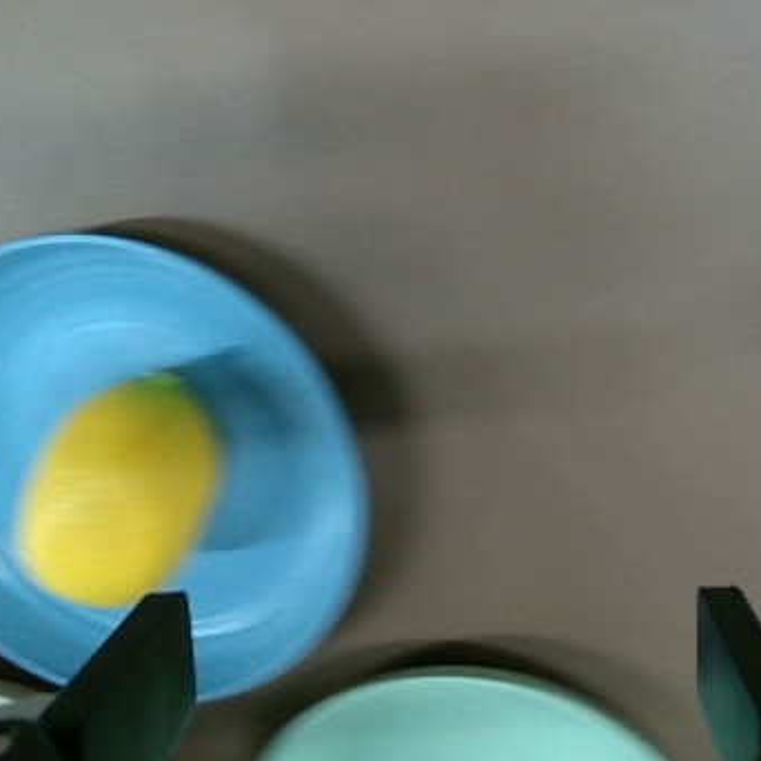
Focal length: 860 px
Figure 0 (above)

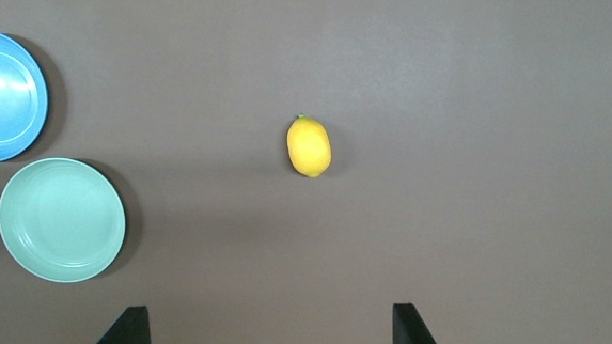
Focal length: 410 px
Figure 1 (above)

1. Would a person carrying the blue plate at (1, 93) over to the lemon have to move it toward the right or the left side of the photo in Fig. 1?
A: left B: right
B: right
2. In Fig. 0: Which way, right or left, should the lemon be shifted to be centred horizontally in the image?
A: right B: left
A: right
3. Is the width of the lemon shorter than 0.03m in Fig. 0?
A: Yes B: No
B: No
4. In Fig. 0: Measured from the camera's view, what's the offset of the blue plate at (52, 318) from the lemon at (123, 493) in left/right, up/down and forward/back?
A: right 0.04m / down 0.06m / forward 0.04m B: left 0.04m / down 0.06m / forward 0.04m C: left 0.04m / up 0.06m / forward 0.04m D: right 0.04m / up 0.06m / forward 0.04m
C: left 0.04m / up 0.06m / forward 0.04m
